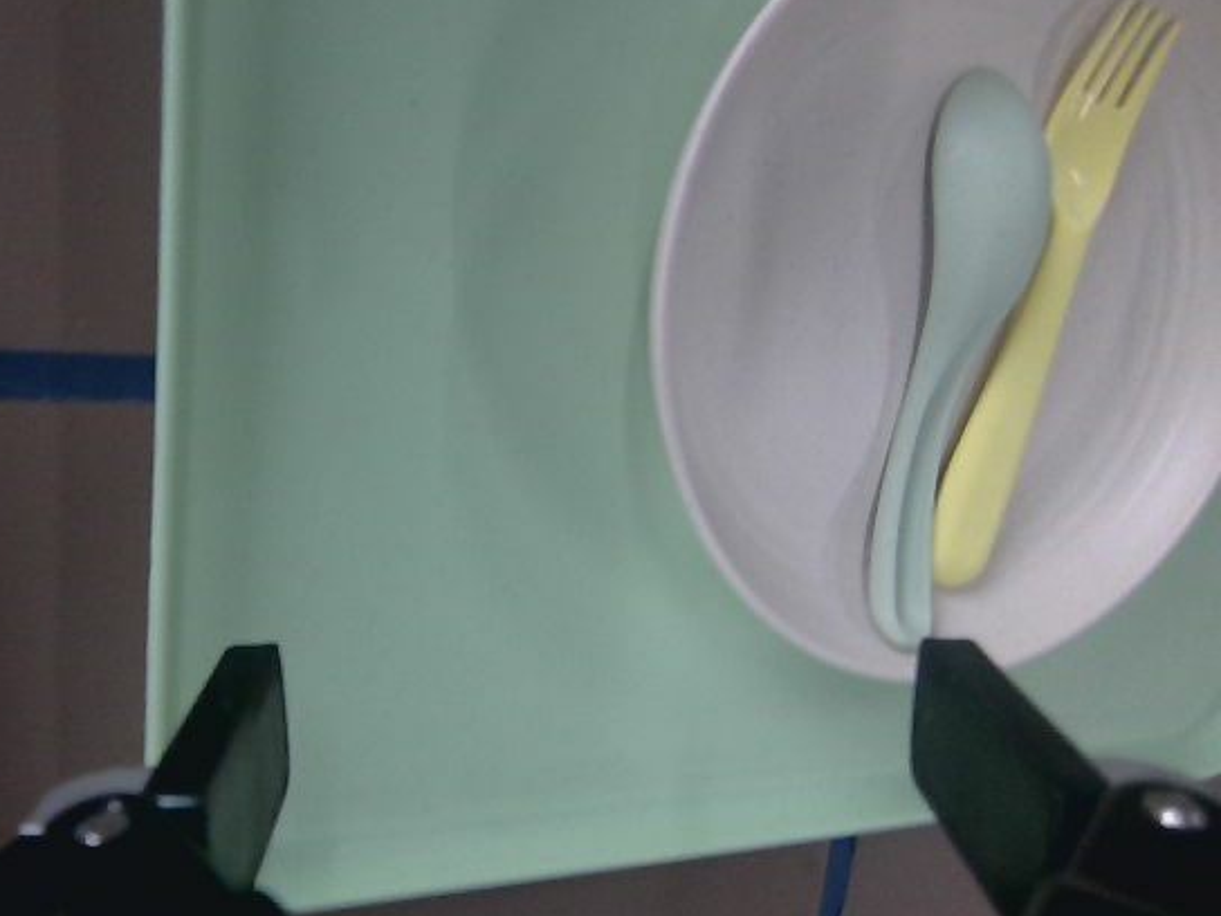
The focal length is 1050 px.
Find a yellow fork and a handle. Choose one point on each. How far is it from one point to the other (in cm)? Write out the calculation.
Yellow fork: pixel (1098, 108), depth: about 27.4 cm
Handle: pixel (988, 452), depth: about 28.0 cm
Difference across the image: about 9.4 cm
Depth difference = 28.0 - 27.4 = 0.6 cm
Straight-line distance = sqrt(difference across the image^2 + depth difference^2) = sqrt(9.4^2 + 0.6^2) = 9.4 cm
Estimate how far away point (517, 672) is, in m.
0.251
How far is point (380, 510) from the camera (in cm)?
22.8
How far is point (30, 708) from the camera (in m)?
0.211
